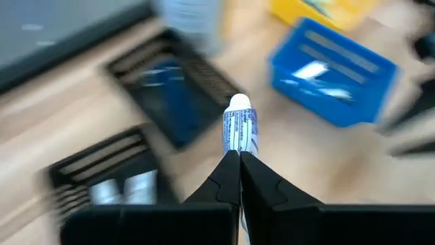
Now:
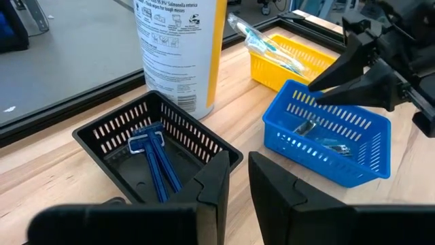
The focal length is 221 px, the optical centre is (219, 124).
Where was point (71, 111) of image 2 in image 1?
[95, 44]
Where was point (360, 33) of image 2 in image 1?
out of view
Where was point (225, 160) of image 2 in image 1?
on the gripper
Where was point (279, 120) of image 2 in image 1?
[288, 60]
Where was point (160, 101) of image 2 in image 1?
[175, 37]
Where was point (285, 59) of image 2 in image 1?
out of view
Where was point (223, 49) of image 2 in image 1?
out of view
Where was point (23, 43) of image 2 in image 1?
out of view
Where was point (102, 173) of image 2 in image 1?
[128, 102]
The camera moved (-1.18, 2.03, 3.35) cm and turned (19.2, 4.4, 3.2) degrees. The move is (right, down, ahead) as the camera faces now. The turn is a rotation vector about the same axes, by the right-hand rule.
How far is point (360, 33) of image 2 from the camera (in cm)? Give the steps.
In image 1: out of view, so can't triangulate
Estimated depth ≈ 27.4 cm
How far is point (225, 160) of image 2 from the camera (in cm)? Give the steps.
In image 1: it moves with the camera, so can't triangulate
Estimated depth ≈ 9.3 cm
